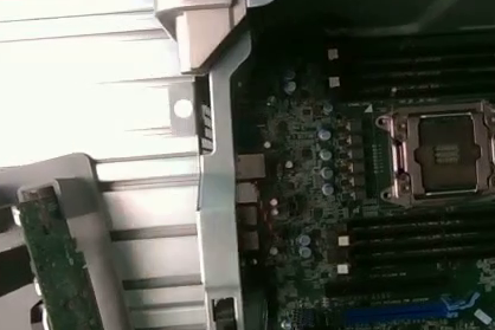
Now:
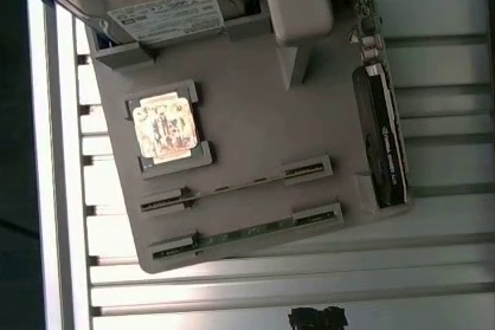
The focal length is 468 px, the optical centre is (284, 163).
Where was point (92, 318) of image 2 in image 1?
out of view
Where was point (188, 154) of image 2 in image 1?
out of view
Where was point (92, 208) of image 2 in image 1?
out of view
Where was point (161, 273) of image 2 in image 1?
out of view
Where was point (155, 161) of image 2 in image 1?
out of view
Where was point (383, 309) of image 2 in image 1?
out of view
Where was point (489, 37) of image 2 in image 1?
hidden
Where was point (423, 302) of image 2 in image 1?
out of view
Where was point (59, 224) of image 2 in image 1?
out of view
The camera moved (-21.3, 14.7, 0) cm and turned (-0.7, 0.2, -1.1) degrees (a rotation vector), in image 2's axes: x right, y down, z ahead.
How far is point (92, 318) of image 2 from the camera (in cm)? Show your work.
Match in image 1: out of view, so can't triangulate
Estimated depth ~ 36.8 cm
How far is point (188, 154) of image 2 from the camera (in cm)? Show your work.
Match in image 1: out of view, so can't triangulate
Estimated depth ~ 34.7 cm
